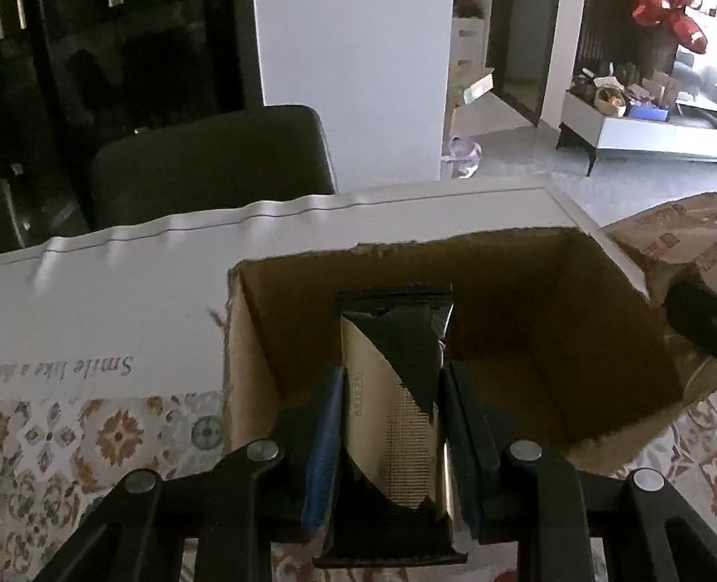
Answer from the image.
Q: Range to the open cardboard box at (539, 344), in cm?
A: About 32.4 cm
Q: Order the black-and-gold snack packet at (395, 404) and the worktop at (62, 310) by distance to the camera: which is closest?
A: The black-and-gold snack packet
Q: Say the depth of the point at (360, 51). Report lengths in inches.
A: About 42.7 in
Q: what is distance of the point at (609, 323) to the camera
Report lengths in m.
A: About 0.234 m
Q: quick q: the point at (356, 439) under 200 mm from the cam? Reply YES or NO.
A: YES
